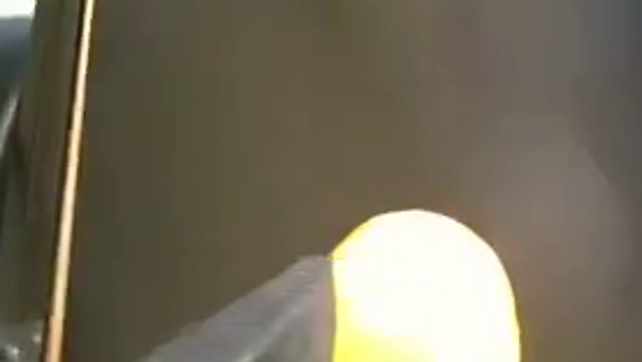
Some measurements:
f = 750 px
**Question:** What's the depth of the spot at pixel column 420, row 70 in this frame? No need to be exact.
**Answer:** about 10 in

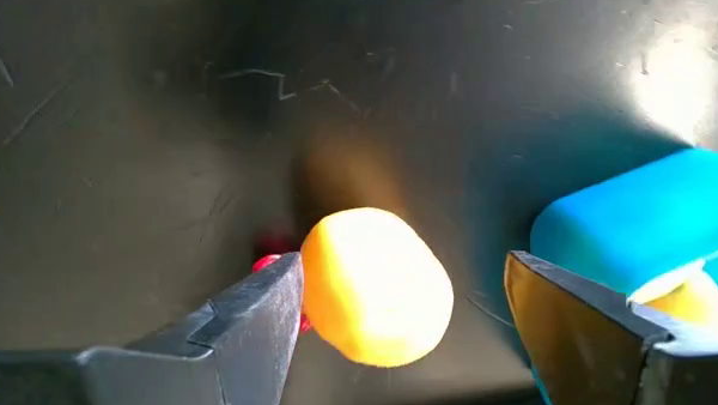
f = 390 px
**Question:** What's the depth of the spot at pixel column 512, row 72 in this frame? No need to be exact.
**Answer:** about 6 in

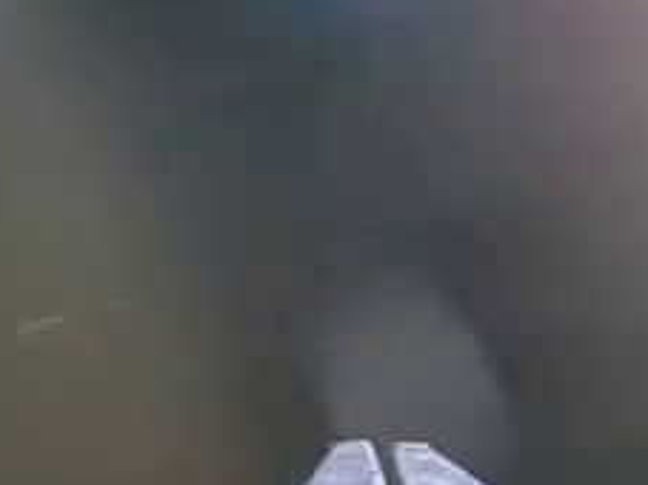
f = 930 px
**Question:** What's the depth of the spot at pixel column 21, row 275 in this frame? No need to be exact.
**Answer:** about 8 in

